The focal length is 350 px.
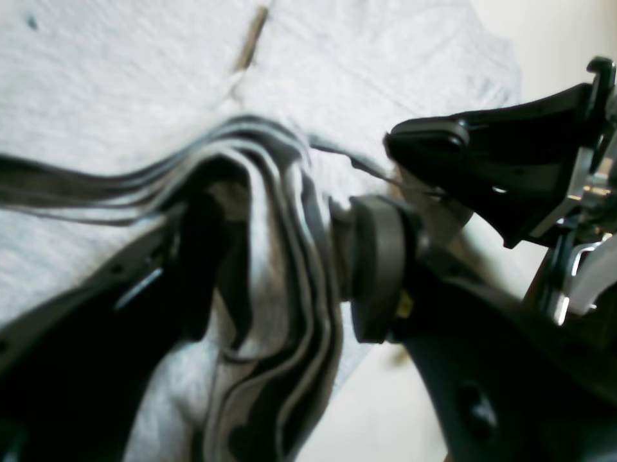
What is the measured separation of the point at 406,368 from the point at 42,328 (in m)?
0.186

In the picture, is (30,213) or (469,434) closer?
(469,434)

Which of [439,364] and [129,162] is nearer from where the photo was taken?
[439,364]

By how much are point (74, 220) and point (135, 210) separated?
0.022 meters

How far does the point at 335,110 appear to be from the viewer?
17.1 centimetres

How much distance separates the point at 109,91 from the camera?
12.7 cm

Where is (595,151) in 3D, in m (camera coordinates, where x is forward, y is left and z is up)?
(0.138, -0.109, 0.030)

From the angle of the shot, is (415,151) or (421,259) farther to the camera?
(415,151)

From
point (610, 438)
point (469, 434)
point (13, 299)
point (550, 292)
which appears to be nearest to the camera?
point (610, 438)

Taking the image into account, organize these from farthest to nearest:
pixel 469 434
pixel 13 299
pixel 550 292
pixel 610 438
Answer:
pixel 550 292
pixel 13 299
pixel 469 434
pixel 610 438

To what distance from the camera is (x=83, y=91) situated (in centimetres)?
12.2

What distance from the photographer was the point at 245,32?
0.159 metres

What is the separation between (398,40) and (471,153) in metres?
0.081

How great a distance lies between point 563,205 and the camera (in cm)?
14.3

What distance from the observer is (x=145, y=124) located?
5.14 inches

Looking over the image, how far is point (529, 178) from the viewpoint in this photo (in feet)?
0.502

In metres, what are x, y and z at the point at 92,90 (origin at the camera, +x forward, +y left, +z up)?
(0.124, 0.079, 0.051)

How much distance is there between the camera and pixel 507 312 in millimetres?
65

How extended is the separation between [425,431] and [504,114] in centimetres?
17.5

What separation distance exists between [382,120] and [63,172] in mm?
147

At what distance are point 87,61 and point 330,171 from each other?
106mm

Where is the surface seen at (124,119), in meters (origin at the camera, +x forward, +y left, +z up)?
(0.127, 0.069, 0.042)

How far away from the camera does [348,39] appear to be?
181 mm
